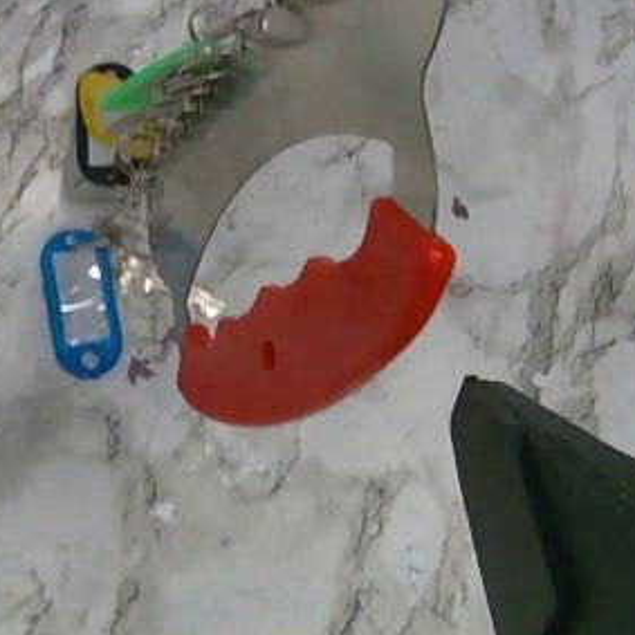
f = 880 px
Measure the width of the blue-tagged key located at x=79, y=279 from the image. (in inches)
0.9 in
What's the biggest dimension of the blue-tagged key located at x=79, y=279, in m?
0.050 m
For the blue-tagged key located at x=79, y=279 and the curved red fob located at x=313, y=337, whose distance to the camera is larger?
the blue-tagged key
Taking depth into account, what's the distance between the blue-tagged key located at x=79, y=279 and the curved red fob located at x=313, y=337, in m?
0.146 m
